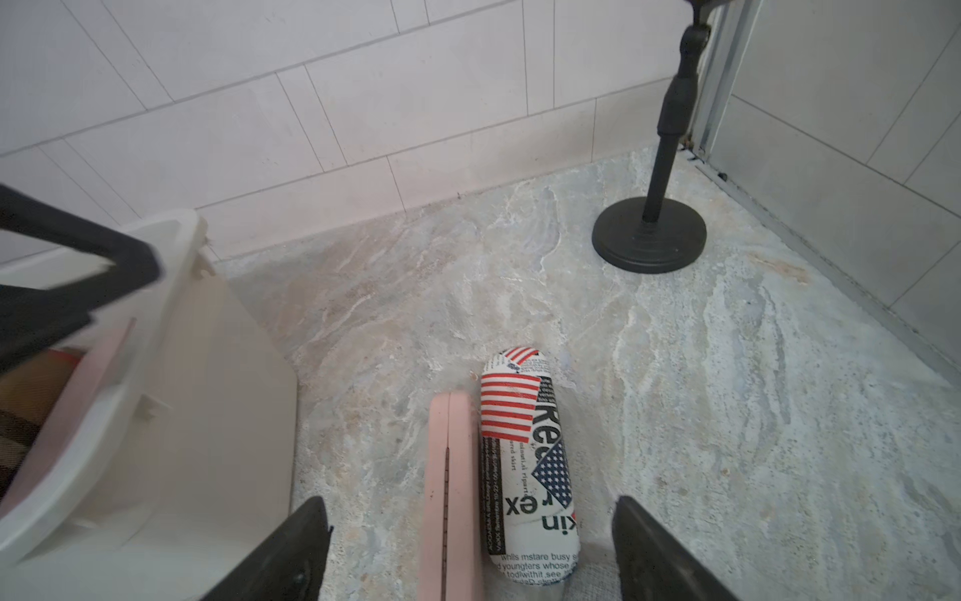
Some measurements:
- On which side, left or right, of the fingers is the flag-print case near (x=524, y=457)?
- Looks like right.
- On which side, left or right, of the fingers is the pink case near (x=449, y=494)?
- Looks like left.
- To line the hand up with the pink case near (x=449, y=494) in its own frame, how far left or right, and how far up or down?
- The alignment correction needed for the pink case near (x=449, y=494) in the end effector's frame is 1.1 centimeters to the left and 8.7 centimeters down.
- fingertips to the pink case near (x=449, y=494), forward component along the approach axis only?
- Close to 7.2 centimeters.
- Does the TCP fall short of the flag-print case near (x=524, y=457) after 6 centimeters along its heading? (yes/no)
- yes
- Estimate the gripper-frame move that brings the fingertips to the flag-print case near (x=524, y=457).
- You'd move 4.0 centimeters to the right, 9.7 centimeters down and 10.8 centimeters forward.
